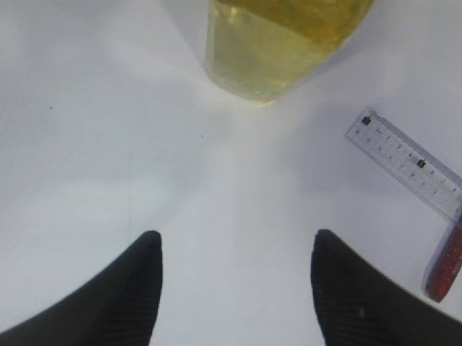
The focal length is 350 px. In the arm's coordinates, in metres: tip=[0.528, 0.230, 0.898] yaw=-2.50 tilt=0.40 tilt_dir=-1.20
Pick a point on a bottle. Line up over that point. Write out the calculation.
Bottle: at (281, 43)
Where the gripper would land: (214, 209)
Offset right in the picture ≈ 0.020 m
Offset up in the picture ≈ 0.081 m
Picture right, in the arm's axes = (cos(yaw), sin(yaw)) = (cos(-2.50), sin(-2.50)) = (-0.801, -0.598)
Picture up, in the arm's axes = (-sin(yaw), cos(yaw)) = (0.598, -0.801)
Move = offset right × picture right + offset up × picture up = 0.020 × (-0.801, -0.598) + 0.081 × (0.598, -0.801) = (0.032, -0.077) m
New position = tip + move = (0.528, 0.230) + (0.032, -0.077) = (0.560, 0.153) m
Distance to move = √(0.032² + (-0.077)²) = 0.083 m
Lined up to begin with (within 0.02 m)? 0.083 ≥ 0.02, so no
